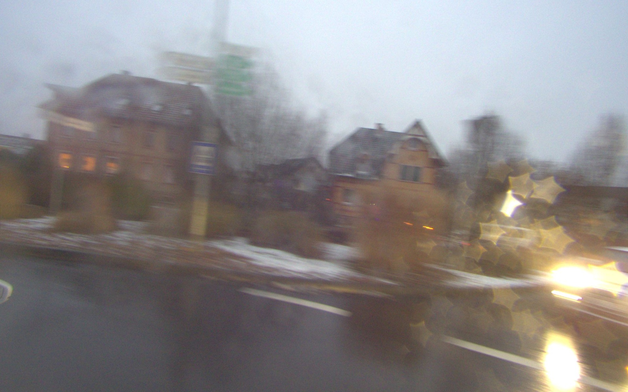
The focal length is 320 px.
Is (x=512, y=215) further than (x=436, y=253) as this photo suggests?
Yes

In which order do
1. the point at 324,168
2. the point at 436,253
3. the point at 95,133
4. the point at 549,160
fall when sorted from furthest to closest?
1. the point at 549,160
2. the point at 324,168
3. the point at 95,133
4. the point at 436,253

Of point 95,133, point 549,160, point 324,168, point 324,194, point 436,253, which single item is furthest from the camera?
point 549,160

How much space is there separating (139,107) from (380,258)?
3208 cm

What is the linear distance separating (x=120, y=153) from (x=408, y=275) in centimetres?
3202

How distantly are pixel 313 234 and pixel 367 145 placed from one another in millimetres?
26136

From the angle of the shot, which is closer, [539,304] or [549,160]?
[539,304]

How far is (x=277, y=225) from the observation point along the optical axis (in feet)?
30.0

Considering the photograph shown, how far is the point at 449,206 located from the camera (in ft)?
25.3

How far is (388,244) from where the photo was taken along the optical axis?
23.4 ft

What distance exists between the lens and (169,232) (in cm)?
904

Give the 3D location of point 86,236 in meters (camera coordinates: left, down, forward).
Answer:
(4.94, 0.67, 6.97)

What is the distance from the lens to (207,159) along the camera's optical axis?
6.57 metres

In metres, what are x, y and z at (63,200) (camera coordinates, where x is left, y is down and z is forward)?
(7.95, -0.14, 10.19)

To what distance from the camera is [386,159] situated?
1196 inches

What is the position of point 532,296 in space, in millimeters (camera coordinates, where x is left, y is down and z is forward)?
(-5147, 2092, 7645)

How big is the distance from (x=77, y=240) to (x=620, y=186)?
18.4m

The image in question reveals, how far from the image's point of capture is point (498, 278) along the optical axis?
8.52 m

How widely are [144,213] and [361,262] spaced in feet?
30.6

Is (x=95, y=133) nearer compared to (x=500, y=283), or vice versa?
(x=500, y=283)

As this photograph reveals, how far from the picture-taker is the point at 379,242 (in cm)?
713

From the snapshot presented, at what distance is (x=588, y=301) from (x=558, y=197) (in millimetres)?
11639

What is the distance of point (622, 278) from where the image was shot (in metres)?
5.49
